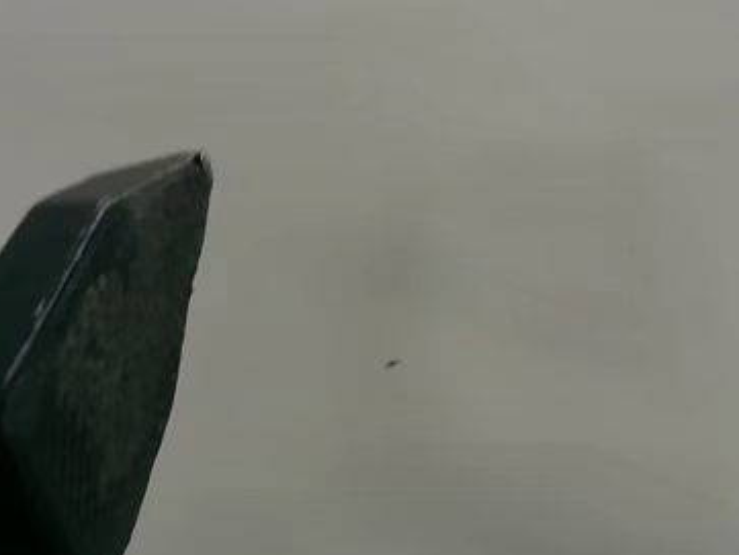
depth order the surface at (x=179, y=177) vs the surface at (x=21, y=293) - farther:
The surface at (x=179, y=177).
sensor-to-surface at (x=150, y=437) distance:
0.081 m.
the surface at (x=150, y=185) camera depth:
0.081 m.
